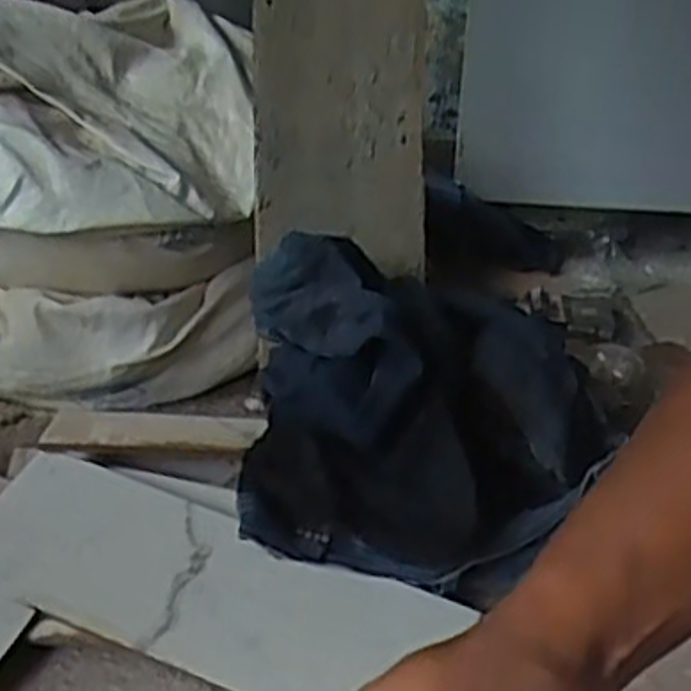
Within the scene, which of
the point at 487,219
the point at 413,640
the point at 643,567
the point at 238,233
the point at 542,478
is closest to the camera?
the point at 643,567

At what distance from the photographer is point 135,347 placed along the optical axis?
0.995 meters

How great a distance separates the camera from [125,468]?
90.1 cm

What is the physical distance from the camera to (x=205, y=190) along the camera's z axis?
97.2cm

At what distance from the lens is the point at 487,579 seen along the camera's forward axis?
82.7cm

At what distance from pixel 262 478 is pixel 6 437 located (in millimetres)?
297

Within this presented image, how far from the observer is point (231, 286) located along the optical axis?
3.303 ft

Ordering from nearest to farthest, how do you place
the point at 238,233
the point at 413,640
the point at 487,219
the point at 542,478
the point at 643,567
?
the point at 643,567
the point at 413,640
the point at 542,478
the point at 238,233
the point at 487,219

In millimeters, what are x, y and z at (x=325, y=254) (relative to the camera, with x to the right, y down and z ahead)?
(-16, -73, 824)

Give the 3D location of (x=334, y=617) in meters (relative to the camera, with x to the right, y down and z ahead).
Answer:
(-0.008, 0.206, 0.795)

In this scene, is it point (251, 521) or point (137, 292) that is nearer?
point (251, 521)

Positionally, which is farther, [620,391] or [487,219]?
[487,219]

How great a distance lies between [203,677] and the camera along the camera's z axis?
0.755 metres

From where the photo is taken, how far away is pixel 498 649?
384 mm

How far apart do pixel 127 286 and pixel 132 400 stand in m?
0.118

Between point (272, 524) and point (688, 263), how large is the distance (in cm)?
67.4

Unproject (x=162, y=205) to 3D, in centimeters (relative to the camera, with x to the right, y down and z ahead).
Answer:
(-16.3, -12.5, 91.5)

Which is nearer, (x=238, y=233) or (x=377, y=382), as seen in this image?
(x=377, y=382)

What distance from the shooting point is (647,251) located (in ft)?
4.140

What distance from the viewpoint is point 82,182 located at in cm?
89.3

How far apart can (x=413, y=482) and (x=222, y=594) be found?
6.67 inches

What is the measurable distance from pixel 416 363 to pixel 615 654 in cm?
41.3

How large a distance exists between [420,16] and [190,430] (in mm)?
427
